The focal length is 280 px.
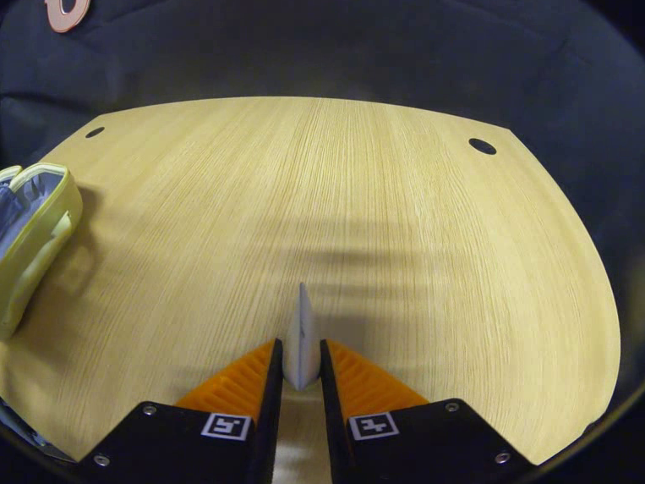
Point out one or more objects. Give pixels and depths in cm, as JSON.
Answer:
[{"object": "small tube", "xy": [301, 338], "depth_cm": 12.9}, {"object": "wooden worktop", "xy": [396, 197], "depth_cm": 31.2}]

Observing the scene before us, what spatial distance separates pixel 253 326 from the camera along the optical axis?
208 mm

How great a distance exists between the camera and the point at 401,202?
307 mm

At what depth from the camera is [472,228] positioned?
28.6cm

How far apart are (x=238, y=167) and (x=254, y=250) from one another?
15.5 cm

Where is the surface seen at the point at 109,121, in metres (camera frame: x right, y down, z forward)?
(-0.544, -0.352, 0.475)

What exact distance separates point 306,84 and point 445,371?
56.5 cm

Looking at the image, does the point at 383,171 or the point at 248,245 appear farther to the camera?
the point at 383,171

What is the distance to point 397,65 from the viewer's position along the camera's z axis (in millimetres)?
394

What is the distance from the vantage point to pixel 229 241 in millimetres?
262

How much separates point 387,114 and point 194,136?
36.3cm

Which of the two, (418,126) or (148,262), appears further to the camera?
(418,126)

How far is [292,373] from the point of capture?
0.379 feet

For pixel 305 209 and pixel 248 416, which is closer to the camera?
pixel 248 416

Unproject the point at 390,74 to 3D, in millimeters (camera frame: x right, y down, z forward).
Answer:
(139, -357, 415)

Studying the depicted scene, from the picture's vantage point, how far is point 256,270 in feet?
0.79

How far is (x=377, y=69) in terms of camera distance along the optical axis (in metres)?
0.41

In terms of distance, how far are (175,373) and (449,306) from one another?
0.24 metres
